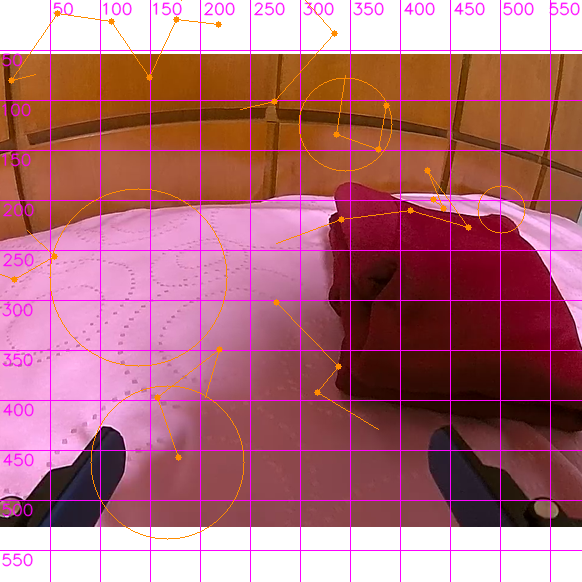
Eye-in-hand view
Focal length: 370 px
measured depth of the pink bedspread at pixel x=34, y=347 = 10 inches
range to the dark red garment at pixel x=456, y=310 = 10 inches
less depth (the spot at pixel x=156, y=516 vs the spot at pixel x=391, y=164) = the spot at pixel x=156, y=516
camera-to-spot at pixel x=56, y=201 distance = 18 inches
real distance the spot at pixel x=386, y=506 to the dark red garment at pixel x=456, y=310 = 6 inches
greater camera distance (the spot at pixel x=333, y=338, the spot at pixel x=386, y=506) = the spot at pixel x=333, y=338
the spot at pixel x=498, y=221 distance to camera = 16 inches
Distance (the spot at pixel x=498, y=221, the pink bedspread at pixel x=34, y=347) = 20 inches
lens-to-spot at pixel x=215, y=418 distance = 8 inches
